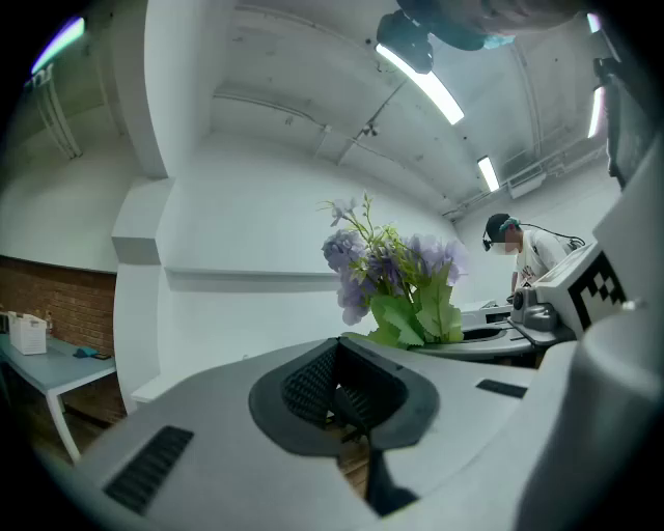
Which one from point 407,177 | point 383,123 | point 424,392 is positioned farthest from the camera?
point 407,177

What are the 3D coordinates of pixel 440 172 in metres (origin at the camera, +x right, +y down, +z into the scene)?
(1.777, -1.535, 2.055)

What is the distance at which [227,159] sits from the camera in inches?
36.50

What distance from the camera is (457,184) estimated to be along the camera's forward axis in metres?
2.283

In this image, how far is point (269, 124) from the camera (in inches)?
43.56

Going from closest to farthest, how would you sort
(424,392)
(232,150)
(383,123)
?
(424,392) → (232,150) → (383,123)

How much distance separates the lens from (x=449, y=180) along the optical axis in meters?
2.210

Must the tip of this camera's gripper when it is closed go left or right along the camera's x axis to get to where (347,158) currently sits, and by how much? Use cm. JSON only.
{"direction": "right", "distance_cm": 16.9}

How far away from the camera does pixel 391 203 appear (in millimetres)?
1983

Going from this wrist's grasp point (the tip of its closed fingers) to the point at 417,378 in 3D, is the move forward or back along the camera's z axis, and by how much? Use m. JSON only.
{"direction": "back", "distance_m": 0.055}

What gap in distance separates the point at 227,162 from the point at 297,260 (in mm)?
938

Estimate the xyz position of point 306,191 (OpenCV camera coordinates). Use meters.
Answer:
(-0.223, -0.642, 1.266)

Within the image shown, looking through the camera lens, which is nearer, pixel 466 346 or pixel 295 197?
pixel 466 346

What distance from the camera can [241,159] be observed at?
0.993 meters

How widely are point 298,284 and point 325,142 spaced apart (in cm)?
147.6

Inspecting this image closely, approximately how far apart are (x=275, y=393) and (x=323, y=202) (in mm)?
1424

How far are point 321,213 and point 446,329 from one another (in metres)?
1.279

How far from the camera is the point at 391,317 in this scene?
0.139m

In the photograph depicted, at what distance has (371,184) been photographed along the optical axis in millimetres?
1866

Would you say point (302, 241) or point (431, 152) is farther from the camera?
point (431, 152)

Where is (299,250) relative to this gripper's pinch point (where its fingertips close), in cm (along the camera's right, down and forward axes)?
(-24.3, -16.1, 98.3)

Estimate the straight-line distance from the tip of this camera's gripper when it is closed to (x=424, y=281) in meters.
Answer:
0.097

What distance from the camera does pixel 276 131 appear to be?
3.856 ft

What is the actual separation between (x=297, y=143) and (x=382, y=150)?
106.0 cm

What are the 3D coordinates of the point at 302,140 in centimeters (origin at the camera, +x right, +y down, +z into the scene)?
(-30.5, -127.4, 132.8)

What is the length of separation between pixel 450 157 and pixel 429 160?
420 millimetres

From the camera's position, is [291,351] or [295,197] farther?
[295,197]
